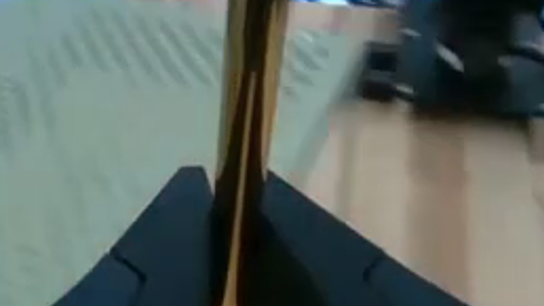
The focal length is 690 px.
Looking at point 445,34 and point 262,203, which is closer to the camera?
point 262,203

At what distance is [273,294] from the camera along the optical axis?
85mm

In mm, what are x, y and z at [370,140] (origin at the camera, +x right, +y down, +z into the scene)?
(78, -12, 584)

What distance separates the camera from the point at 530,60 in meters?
0.621

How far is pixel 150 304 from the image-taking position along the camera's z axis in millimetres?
64

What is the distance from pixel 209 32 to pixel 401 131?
0.252 meters

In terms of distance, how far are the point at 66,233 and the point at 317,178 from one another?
0.302 m

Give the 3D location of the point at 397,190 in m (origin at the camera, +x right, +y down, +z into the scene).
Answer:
(0.090, 0.027, 0.533)

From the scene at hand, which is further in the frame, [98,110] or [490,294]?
[490,294]

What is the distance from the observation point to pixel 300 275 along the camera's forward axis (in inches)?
2.93

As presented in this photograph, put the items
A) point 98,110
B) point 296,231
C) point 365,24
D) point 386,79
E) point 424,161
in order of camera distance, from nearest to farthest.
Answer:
point 296,231 < point 98,110 < point 424,161 < point 386,79 < point 365,24

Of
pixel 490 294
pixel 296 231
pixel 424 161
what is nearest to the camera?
pixel 296 231

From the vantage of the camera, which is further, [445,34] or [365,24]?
[365,24]

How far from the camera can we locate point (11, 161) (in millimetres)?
294

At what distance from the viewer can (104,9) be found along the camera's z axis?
0.417m

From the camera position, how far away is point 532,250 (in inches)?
19.22

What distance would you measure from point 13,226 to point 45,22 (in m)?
0.184

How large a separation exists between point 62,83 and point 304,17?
1.492 feet

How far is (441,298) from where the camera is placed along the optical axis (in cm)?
7.0

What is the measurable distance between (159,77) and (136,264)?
28.9cm

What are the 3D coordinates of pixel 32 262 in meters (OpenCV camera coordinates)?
(-0.089, 0.041, 0.248)

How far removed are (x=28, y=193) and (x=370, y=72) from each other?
41.7cm

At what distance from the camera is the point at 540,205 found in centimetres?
52.6
